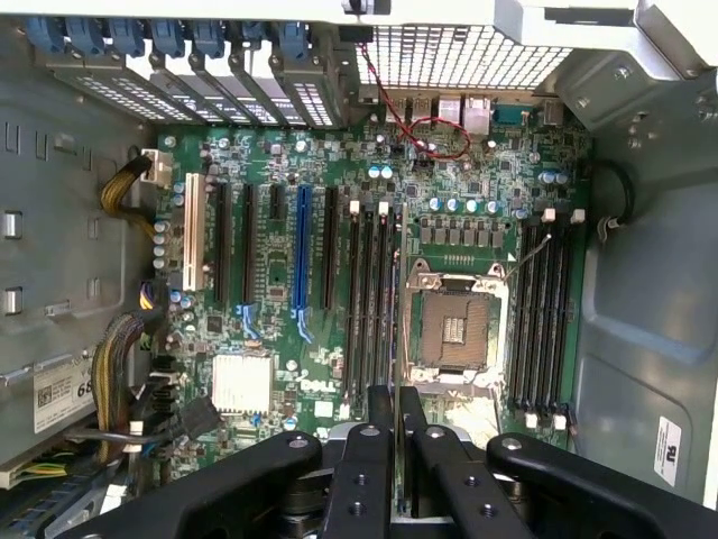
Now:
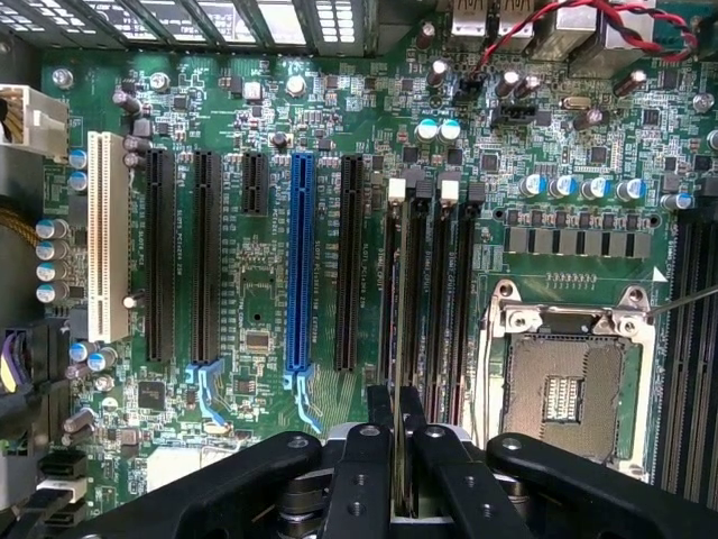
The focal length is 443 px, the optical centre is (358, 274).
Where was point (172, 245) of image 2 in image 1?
[229, 236]
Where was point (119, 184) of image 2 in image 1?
[201, 202]
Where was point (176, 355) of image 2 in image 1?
[230, 300]
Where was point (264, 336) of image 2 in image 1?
[280, 290]
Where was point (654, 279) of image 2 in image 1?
[508, 259]
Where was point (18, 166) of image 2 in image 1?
[144, 191]
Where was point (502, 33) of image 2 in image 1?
[413, 120]
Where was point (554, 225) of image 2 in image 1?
[449, 227]
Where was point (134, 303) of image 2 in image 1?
[208, 269]
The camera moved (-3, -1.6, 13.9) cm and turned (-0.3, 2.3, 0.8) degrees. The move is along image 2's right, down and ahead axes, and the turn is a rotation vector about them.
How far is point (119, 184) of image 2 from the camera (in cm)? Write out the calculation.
Match in image 1: (201, 202)
Lens distortion: small
Corrected for the turn = (201, 202) rotated by (0.3, -2.3, -0.8) degrees = (180, 201)
Disparity in x = 180 − 119 = 61 px
Pixels from centre = 180 − 358 = -178 px
Depth = (focal length × move right − pixels from centre × move ahead) ÷ disparity = (443 × (-3) − (-178) × 13.9) ÷ 61 = (-1329 − (-2474.2)) ÷ 61 = 1145.2 ÷ 61 = 18.8 cm
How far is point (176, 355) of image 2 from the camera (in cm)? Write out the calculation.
Match in image 1: (230, 300)
Lens distortion: small
Corrected for the turn = (230, 300) rotated by (0.3, -2.3, -0.8) degrees = (211, 300)
Disparity in y = 300 − 355 = -55 px
Pixels from centre = 300 − 274 = 26 px
Depth = (focal length × move down − pixels from centre × move ahead) ÷ disparity = (443 × (-1.6) − 26 × 13.9) ÷ (-55) = (-708.8 − 361.4) ÷ (-55) = -1070.2 ÷ (-55) = 19.5 cm
